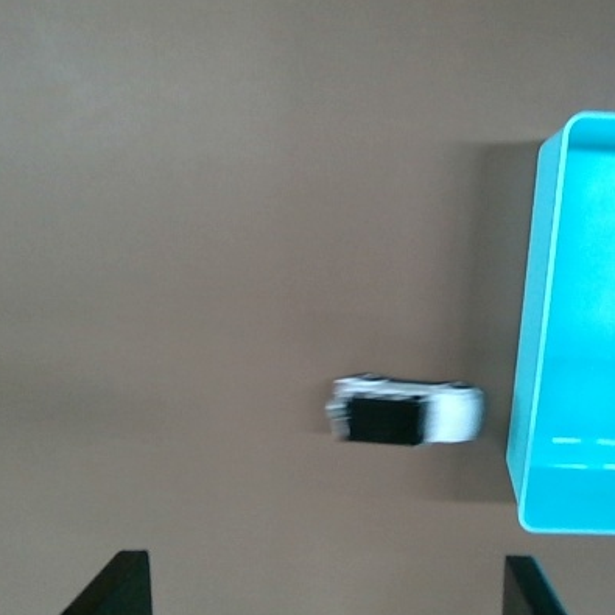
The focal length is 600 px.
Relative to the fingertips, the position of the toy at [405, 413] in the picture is higher.
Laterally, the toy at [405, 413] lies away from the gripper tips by 0.04 m to the right.
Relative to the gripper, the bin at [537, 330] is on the right.
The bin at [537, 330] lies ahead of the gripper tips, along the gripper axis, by 0.30 m.
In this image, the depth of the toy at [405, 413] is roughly 0.51 m.
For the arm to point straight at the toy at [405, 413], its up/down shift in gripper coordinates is 0.04 m down.
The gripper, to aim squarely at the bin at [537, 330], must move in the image up.
